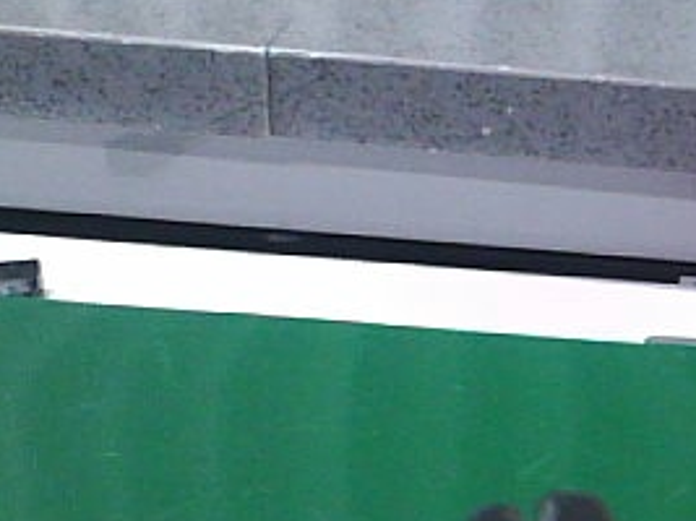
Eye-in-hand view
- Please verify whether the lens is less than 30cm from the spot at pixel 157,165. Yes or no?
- No
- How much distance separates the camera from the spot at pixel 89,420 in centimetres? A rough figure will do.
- 34cm
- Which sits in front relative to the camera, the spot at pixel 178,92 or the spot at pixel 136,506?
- The spot at pixel 136,506
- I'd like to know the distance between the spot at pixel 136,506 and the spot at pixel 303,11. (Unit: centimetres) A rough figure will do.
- 31cm
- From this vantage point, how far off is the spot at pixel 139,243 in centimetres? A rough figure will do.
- 59cm
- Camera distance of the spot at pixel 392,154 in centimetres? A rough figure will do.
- 55cm
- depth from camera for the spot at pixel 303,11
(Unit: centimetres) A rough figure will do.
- 57cm
